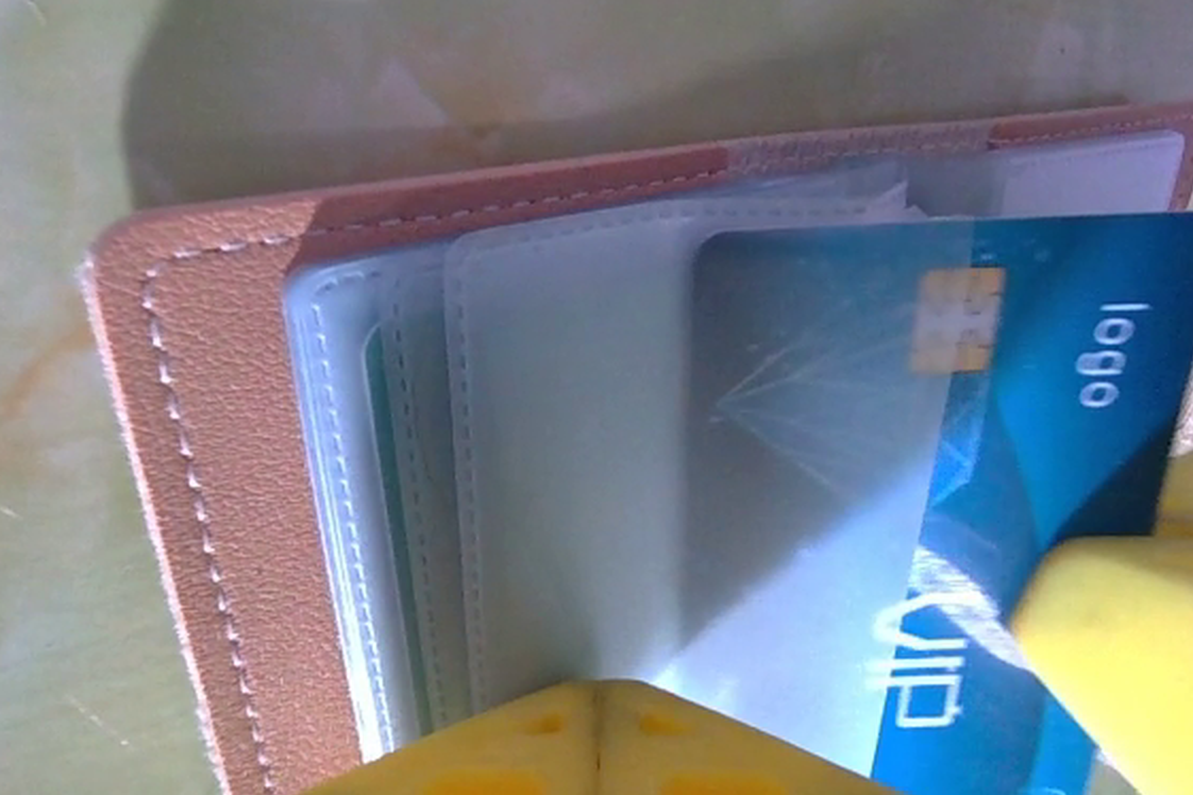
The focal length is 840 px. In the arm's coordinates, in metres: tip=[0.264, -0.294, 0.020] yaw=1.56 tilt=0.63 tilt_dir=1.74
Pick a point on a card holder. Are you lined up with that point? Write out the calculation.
Card holder: pixel (207, 540)
Going straight down, the gripper lands at: (598, 672)
Error right in the picture ≈ -0.036 m
Error up in the picture ≈ 0.028 m
Picture right, in the arm's axes = (cos(yaw), sin(yaw)) = (cos(1.56), sin(1.56)) = (0.011, 1.000)
Picture up, in the arm's axes = (-sin(yaw), cos(yaw)) = (-1.000, 0.011)
Move = error right * picture right + error up * picture up = -0.036 * (0.011, 1.000) + 0.028 * (-1.000, 0.011) = (-0.028, -0.036) m
Target = tip + move = (0.264, -0.294) + (-0.028, -0.036) = (0.236, -0.330) m
Length of the move = sqrt((-0.028)^2 + (-0.036)^2) = 0.046 m
Lined up (within 0.02 m)? 0.046 >= 0.02, so no
